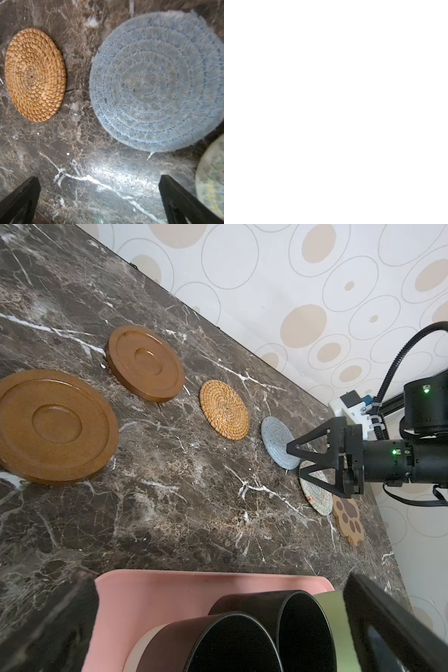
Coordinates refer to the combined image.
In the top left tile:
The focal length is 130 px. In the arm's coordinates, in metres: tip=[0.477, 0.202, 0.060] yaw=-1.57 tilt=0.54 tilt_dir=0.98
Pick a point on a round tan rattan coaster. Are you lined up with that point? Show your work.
Round tan rattan coaster: pixel (35, 74)
Going straight down, the gripper lands at: (116, 155)
Offset right in the picture ~ -0.104 m
Offset up in the picture ~ 0.081 m
Picture right, in the arm's axes = (cos(yaw), sin(yaw)) = (cos(-1.57), sin(-1.57)) = (0.001, -1.000)
Picture up, in the arm's axes = (-sin(yaw), cos(yaw)) = (1.000, 0.001)
Move = offset right * picture right + offset up * picture up = -0.104 * (0.001, -1.000) + 0.081 * (1.000, 0.001) = (0.081, 0.104) m
New position = tip + move = (0.477, 0.202) + (0.081, 0.104) = (0.558, 0.306) m
Distance to move = sqrt(0.081**2 + 0.104**2) = 0.132 m
Lined up (within 0.02 m)? 0.132 >= 0.02, so no
